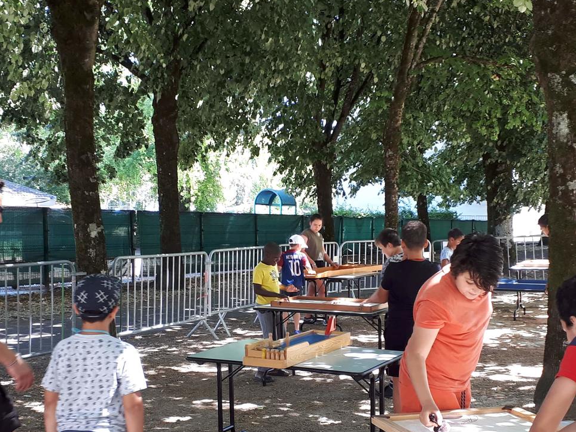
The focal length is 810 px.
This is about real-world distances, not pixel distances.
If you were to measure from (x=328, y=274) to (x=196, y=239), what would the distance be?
38.7ft

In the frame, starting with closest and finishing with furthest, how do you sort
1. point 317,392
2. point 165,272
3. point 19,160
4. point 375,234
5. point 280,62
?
point 317,392 → point 165,272 → point 280,62 → point 375,234 → point 19,160

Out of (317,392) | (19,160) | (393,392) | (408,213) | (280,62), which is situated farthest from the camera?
(19,160)

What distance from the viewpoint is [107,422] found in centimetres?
370

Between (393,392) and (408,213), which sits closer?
(393,392)

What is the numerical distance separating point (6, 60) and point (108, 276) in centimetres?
1466

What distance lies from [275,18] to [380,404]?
1067 centimetres

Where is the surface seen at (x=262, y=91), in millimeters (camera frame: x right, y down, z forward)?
(-574, -2795, 18547)

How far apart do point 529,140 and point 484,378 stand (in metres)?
17.4

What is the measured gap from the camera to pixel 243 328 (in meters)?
13.8

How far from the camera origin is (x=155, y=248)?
2381 cm

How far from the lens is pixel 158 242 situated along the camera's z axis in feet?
78.9

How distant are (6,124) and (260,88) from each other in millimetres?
9192

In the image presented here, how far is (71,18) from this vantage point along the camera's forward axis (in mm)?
8896

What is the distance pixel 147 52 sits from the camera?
49.9ft

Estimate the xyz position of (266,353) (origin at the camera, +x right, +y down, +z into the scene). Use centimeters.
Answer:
(-16, 103, 604)

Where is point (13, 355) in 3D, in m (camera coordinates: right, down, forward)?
(-1.44, 0.73, 4.19)

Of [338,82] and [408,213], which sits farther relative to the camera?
[408,213]

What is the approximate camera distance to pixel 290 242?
37.4 ft

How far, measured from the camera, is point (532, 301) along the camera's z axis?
1907 centimetres

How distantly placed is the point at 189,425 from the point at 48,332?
6548 millimetres

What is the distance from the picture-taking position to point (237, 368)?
7.88 metres

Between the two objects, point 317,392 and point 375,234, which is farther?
point 375,234
